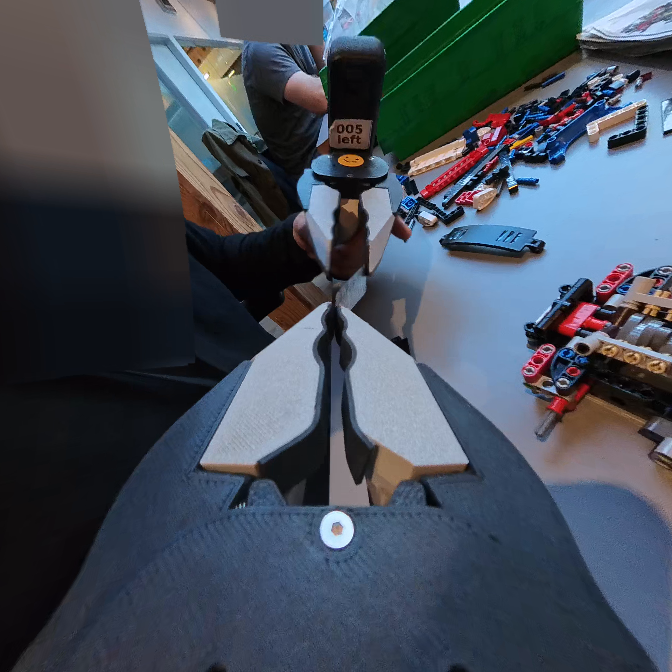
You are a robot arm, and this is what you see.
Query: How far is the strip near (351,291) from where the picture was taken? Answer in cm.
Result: About 17.3 cm.
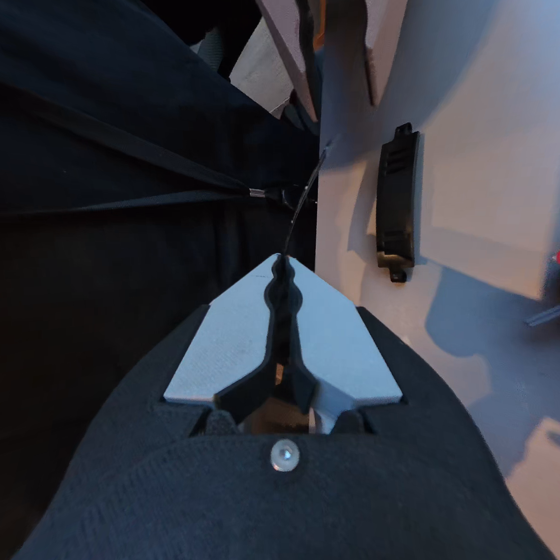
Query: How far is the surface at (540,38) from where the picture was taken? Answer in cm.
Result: About 11.9 cm.
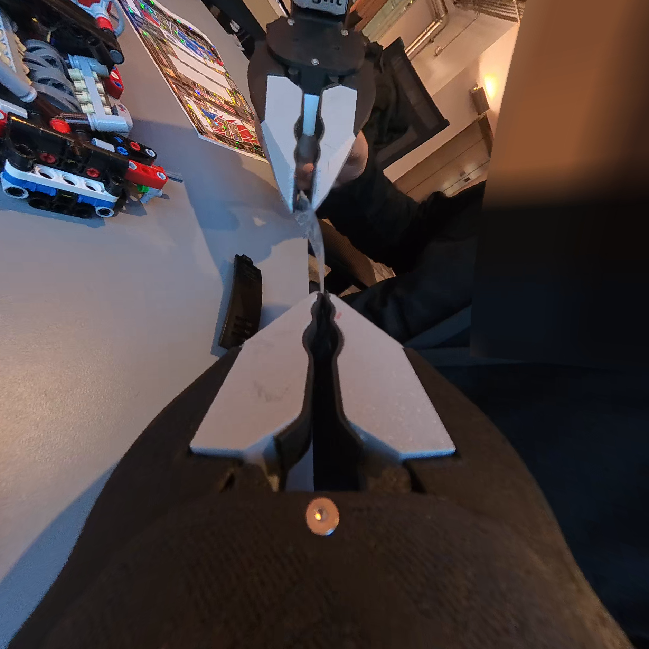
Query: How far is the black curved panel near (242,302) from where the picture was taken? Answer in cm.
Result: About 19.1 cm.
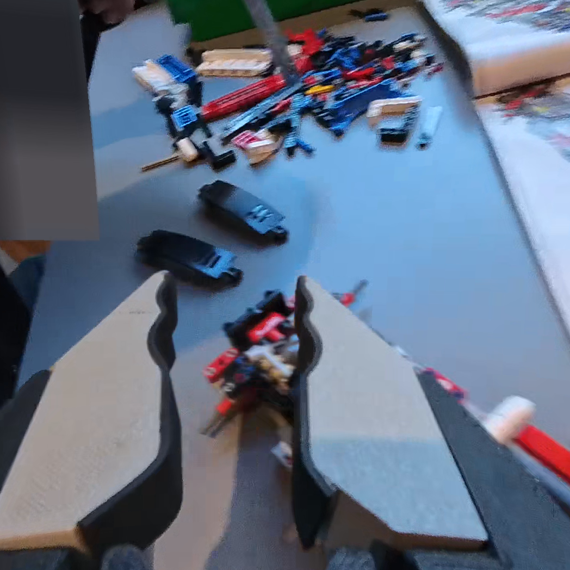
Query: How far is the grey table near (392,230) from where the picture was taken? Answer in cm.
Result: About 32.0 cm.
